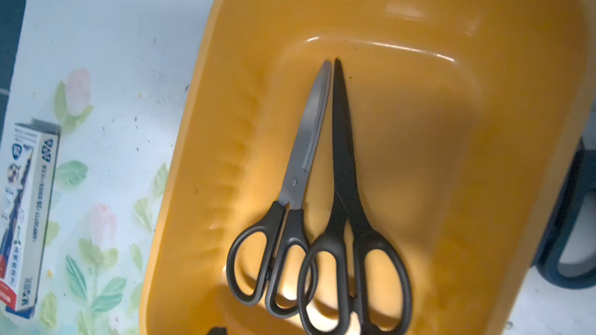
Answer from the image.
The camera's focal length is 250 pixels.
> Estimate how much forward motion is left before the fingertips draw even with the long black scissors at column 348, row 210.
81 millimetres.
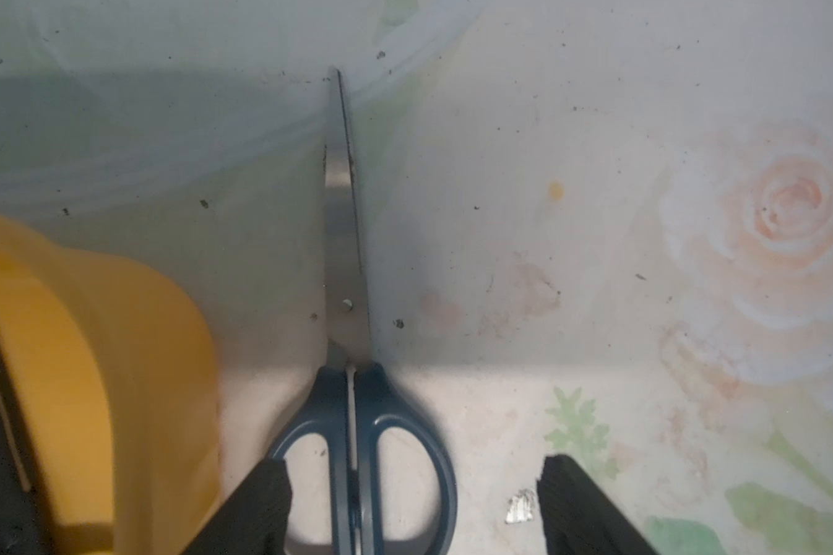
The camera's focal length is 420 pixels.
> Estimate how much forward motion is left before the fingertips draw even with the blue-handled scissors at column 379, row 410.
38 millimetres.
